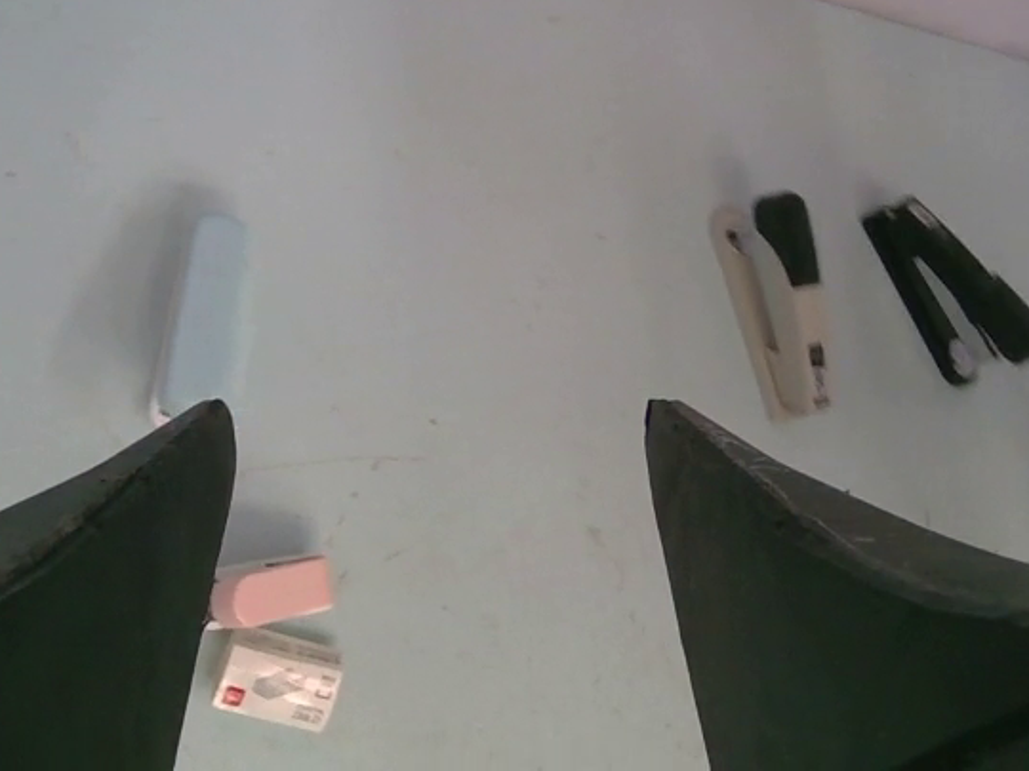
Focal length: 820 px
The overall length of the small white box at 284,671 works out to 5 cm.
Of the black stapler at 911,238 and the small white box at 284,671, the shallower in depth is the small white box.
